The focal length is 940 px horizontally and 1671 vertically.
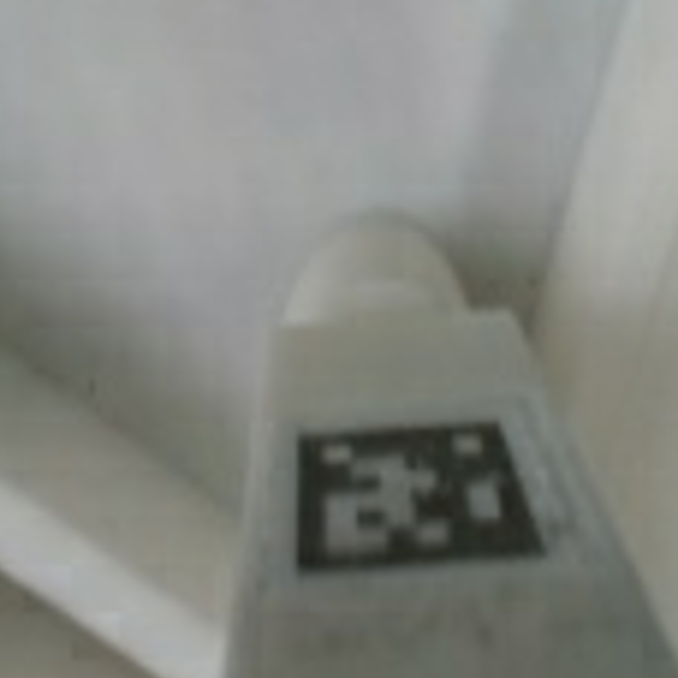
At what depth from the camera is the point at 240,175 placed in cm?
14.2

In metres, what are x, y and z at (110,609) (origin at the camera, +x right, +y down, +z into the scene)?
(-0.029, 0.020, 0.121)

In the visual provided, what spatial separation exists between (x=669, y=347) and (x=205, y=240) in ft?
0.22

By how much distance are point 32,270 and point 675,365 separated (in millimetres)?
92

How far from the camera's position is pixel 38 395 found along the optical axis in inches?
5.50

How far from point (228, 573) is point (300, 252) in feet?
0.10

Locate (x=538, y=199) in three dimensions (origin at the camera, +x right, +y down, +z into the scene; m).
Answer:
(0.030, -0.012, 0.143)

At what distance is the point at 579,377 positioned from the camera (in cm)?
12.0

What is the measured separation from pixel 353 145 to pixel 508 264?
0.03m

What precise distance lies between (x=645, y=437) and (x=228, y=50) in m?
0.07

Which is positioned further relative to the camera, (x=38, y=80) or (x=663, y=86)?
(x=38, y=80)

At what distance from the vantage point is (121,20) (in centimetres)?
13.9

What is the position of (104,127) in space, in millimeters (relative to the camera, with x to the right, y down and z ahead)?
(-35, -17, 141)

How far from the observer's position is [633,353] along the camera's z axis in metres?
0.12

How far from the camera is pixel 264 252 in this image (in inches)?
5.63

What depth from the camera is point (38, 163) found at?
0.463ft

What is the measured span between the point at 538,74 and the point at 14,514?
81mm

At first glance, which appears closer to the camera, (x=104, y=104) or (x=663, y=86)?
(x=663, y=86)

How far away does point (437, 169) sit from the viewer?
142 mm

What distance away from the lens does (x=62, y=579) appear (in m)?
0.12
